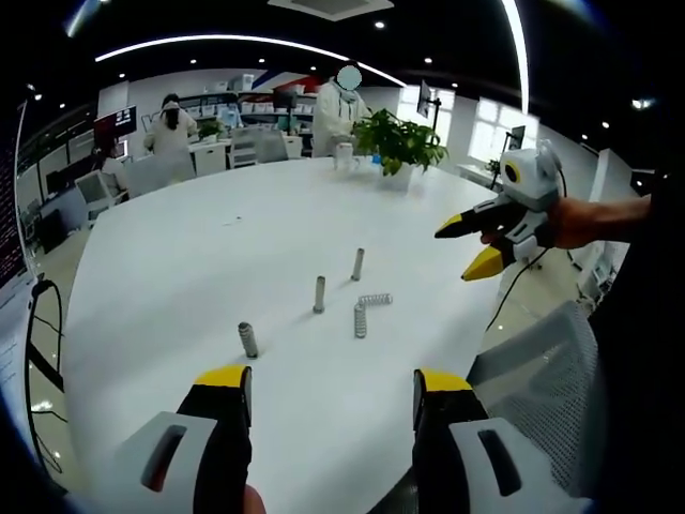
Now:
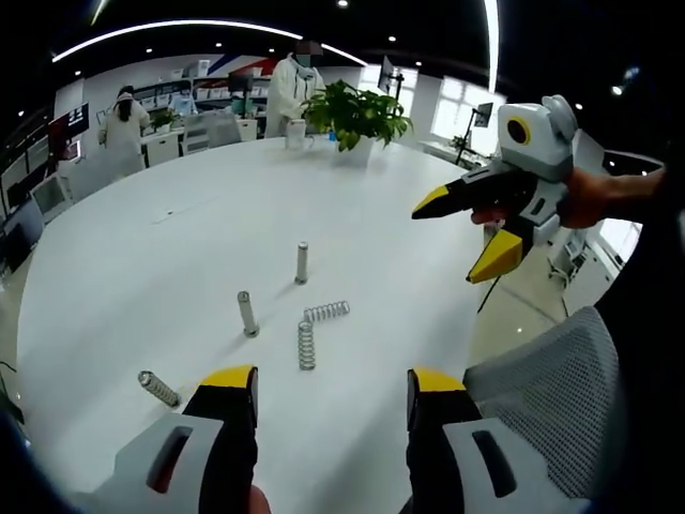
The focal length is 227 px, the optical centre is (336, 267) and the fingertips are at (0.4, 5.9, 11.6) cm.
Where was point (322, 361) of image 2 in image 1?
[370, 336]
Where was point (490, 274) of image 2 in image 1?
[477, 275]
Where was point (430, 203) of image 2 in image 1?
[448, 227]
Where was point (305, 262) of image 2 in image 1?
[360, 264]
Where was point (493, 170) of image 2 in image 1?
[497, 202]
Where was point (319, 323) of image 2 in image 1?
[369, 308]
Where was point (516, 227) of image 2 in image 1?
[499, 244]
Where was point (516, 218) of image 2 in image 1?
[502, 239]
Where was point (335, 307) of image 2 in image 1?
[381, 298]
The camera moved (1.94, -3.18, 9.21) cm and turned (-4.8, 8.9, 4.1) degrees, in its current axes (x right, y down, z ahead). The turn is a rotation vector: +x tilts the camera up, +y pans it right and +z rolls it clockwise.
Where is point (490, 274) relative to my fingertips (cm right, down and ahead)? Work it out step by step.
Same point in image 1: (477, 275)
Lens distortion: too large to triangulate
Depth ≈ 13.3 cm
Right of the camera ≈ 10.8 cm
Down from the camera ≈ 0.5 cm
Offset = (right, down, depth) - fingertips = (10.8, 0.5, 13.3) - (0.4, 5.9, 11.6) = (10.4, -5.4, 1.7) cm
Would the fingertips close on that exact spot? no
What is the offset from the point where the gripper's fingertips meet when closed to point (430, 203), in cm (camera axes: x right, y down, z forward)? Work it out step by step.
Same point in image 1: (448, 227)
Lens distortion: too large to triangulate
Depth ≈ 20.7 cm
Right of the camera ≈ 9.4 cm
Down from the camera ≈ -6.3 cm
Offset = (right, down, depth) - fingertips = (9.4, -6.3, 20.7) - (0.4, 5.9, 11.6) = (9.0, -12.2, 9.1) cm
Would the fingertips close on that exact spot? no
